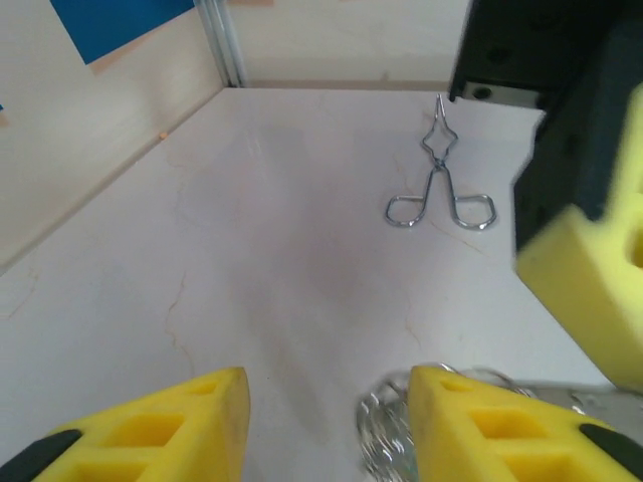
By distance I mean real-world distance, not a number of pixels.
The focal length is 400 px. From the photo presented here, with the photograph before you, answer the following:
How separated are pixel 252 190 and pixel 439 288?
0.837 feet

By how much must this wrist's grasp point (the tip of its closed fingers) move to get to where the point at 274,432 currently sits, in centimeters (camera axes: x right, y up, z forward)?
(-3.3, -9.4, 17.1)

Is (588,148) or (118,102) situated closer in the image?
(588,148)

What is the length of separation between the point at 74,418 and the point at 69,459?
29.8 cm

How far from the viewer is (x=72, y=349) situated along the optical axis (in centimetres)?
34.2

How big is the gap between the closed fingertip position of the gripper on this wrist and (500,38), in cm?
9.9

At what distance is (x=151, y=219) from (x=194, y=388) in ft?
1.403

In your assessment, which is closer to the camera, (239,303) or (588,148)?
(588,148)

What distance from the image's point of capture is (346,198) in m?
0.436

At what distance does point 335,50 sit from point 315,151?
0.267m

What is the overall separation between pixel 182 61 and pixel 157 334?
0.522m

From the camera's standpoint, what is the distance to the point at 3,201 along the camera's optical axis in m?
0.460

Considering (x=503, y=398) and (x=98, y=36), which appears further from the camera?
(x=98, y=36)

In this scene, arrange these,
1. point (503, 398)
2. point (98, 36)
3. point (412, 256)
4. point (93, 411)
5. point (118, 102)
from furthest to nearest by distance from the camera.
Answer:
point (118, 102) > point (98, 36) > point (412, 256) > point (93, 411) > point (503, 398)

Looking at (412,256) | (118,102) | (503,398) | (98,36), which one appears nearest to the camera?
(503,398)

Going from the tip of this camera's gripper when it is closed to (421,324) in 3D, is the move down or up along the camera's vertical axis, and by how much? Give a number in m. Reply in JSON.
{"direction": "down", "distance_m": 0.031}

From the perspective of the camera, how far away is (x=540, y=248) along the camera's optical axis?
8.4 centimetres

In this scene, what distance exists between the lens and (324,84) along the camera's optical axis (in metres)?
0.728

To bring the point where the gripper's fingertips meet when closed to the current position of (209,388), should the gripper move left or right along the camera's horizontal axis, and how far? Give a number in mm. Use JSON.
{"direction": "left", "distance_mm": 25}

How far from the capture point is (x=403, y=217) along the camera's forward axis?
397mm

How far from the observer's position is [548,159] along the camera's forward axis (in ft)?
0.294

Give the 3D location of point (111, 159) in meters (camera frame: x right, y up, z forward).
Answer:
(-0.311, 0.120, 0.578)

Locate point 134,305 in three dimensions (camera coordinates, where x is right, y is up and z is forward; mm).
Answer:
(-177, -61, 369)

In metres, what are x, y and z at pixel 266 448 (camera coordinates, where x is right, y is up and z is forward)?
(-0.036, -0.137, 0.258)

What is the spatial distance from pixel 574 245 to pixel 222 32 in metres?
0.782

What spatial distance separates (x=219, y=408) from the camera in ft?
0.235

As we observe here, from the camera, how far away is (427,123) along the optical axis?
52.3 cm
